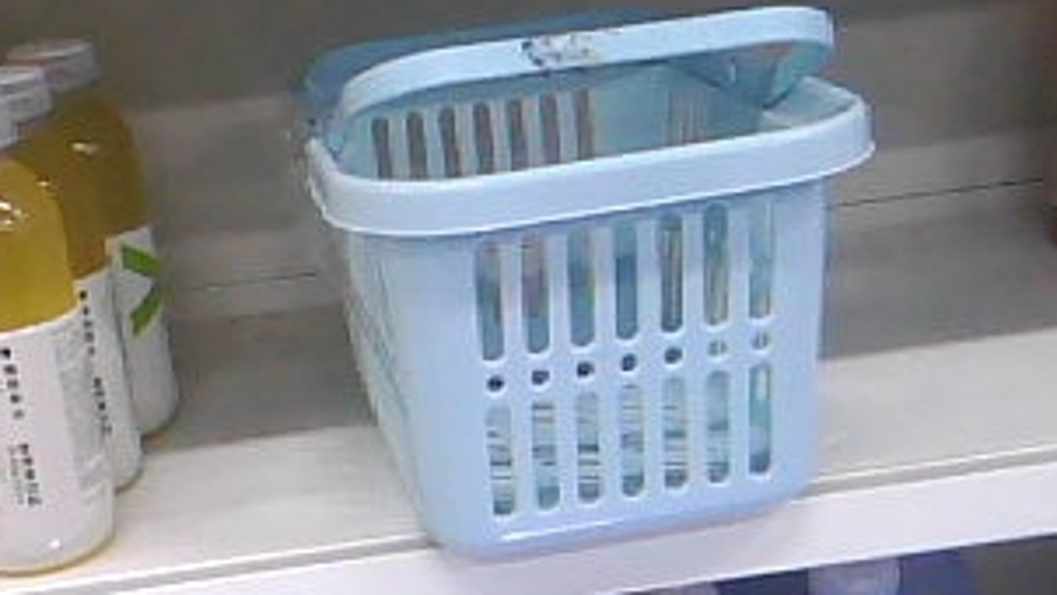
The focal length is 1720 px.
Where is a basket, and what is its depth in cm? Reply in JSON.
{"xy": [593, 278], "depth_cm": 60.6}
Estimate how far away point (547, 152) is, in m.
0.837
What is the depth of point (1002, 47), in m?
0.985
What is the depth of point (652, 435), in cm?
63.5
